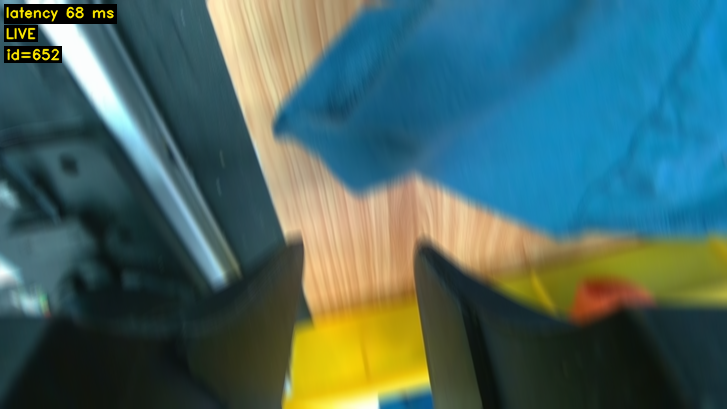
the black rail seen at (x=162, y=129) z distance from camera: 16.0 centimetres
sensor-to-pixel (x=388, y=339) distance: 24.2 centimetres
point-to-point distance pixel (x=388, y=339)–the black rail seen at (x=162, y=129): 18.2 centimetres
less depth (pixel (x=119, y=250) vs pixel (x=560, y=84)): pixel (x=560, y=84)
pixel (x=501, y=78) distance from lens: 13.8 centimetres
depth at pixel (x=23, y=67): 11.8 centimetres
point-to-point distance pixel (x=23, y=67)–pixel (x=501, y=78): 16.4 centimetres
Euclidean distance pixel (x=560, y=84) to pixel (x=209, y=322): 15.8 centimetres
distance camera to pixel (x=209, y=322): 6.6 centimetres
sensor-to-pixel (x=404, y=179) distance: 18.5 centimetres
